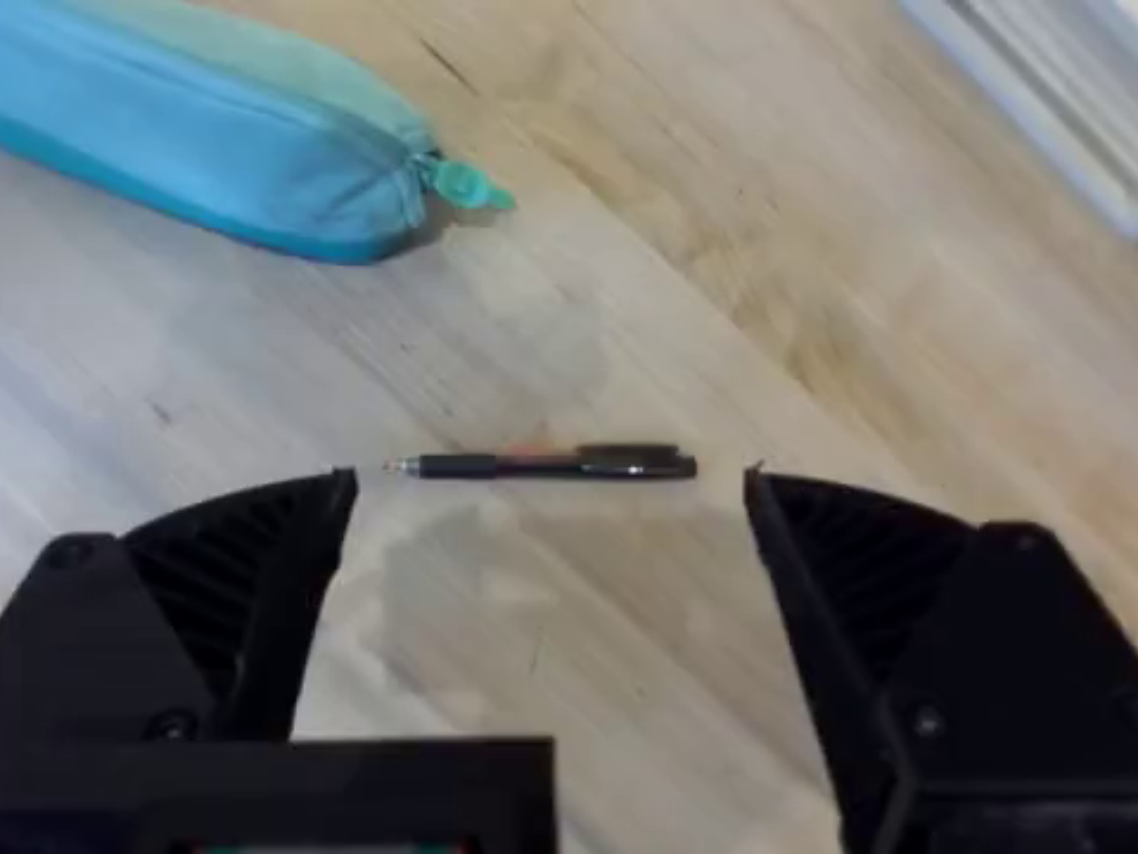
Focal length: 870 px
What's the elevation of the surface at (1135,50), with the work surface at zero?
Its height is 45 mm.
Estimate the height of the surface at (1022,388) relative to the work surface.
Its height is 0 mm.
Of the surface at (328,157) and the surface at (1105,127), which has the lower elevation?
The surface at (1105,127) is lower.
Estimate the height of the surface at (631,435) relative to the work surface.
Its height is 0 mm.
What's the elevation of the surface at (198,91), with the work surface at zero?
Its height is 91 mm.
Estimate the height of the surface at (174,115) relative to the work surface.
It's 79 mm up.
